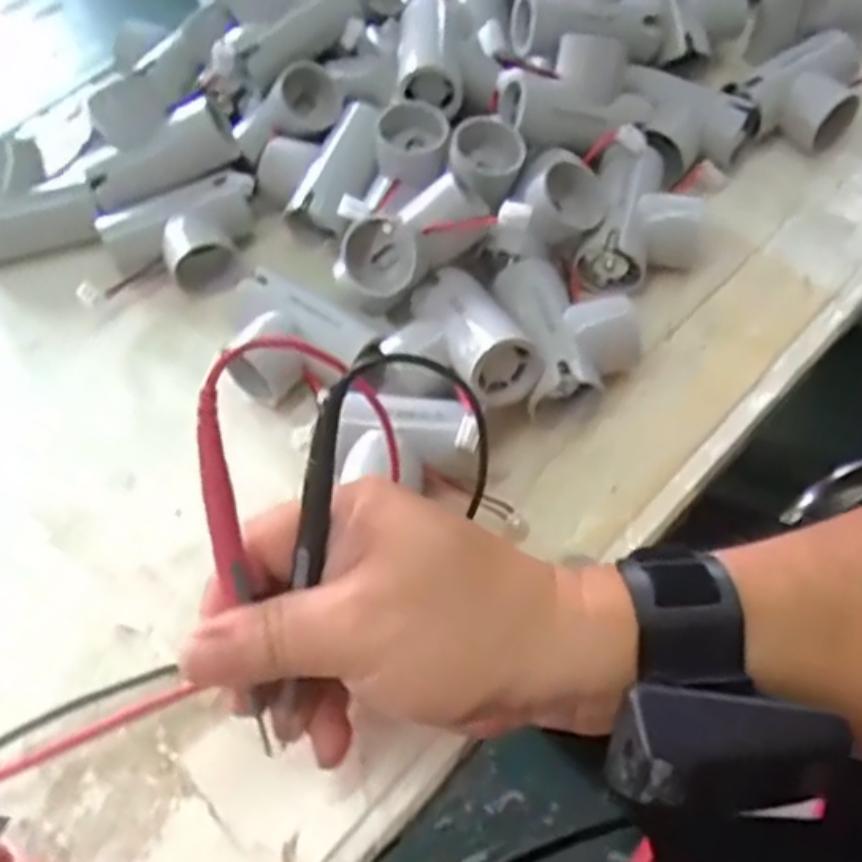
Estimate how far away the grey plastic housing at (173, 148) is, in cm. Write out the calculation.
Edges: (92, 191), (229, 124)
Actual span ≈ 7.7 cm
Span in the image = √((229 − 92)² + (191 − 124)²) = 153 px
Focal length ≈ 900 px
Distance = focal length × actual span ÷ span in the image = 900 × 7.7 ÷ 153 = 45.3 cm
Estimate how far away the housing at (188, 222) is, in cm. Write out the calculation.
Edges: (101, 240), (254, 183)
Actual span ≈ 8.3 cm
Span in the image = √((254 − 101)² + (240 − 183)²) = 163 px
Distance = focal length × actual span ÷ span in the image = 900 × 8.3 ÷ 163 = 45.8 cm
